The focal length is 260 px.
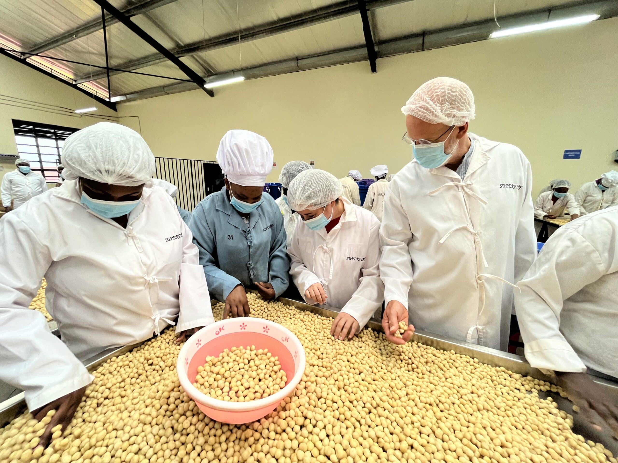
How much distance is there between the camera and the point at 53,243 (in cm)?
80

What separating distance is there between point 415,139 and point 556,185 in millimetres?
5744

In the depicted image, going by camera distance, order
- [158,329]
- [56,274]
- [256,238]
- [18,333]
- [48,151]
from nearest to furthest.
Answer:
[18,333] → [56,274] → [158,329] → [256,238] → [48,151]

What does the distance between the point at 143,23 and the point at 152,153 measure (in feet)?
27.2

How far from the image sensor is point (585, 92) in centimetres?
481

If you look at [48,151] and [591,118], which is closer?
[591,118]

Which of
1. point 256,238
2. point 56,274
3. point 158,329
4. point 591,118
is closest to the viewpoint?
point 56,274

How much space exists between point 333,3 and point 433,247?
6.08 m

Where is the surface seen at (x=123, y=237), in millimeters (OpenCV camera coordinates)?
(-674, 22, 931)

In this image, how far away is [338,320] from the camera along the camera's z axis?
1.14m

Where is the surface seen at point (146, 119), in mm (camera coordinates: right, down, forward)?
(-6684, -4626, 10523)

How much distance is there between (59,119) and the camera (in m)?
9.45

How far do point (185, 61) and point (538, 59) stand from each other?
8923 millimetres

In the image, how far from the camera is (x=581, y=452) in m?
0.66

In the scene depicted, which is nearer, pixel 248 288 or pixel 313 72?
pixel 248 288

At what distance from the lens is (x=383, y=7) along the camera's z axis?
200 inches

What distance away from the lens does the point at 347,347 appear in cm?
105

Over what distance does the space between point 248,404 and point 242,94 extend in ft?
30.3

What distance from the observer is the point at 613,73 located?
462 cm

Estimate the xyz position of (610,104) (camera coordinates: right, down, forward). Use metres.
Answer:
(5.55, -2.35, 4.70)

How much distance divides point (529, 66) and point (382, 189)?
404 cm

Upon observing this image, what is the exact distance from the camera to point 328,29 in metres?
5.86

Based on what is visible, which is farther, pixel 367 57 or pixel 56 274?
pixel 367 57
